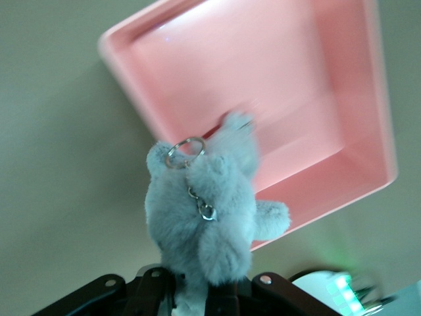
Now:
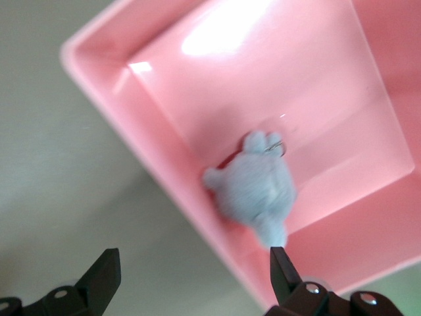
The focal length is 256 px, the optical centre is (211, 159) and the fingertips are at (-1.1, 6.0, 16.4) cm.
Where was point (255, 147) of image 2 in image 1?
[232, 124]
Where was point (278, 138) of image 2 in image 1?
[250, 118]
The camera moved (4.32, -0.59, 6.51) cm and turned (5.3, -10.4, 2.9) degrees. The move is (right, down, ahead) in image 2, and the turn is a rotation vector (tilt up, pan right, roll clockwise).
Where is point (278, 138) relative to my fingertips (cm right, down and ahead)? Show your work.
In image 1: (250, 118)
Lens distortion: small
Without the rotation = (250, 118) rotated by (-5.3, 10.4, -2.9) degrees = (297, 138)
Shift in x = 297 − 278 = 19 px
Pixels from centre = 297 − 211 = 86 px
Depth = (focal length × move right − pixels from centre × move ahead) / shift = (256 × 4.32 − 86 × 6.51) / 19 = (1105.92 − 559.86) / 19 = 546.06 / 19 = 28.7 cm
Right of the camera = (x − centre x) × depth / focal length = (278 − 211) × 28.7 / 256 = 7.5 cm
Down from the camera = (y − centre y) × depth / focal length = (138 − 159) × 28.7 / 256 = -2.4 cm
From the fingertips = (right, down, depth) − fingertips = (7.5, -2.4, 28.7) − (-1.1, 6.0, 16.4) = (8.6, -8.4, 12.3) cm
Between the fingers? no
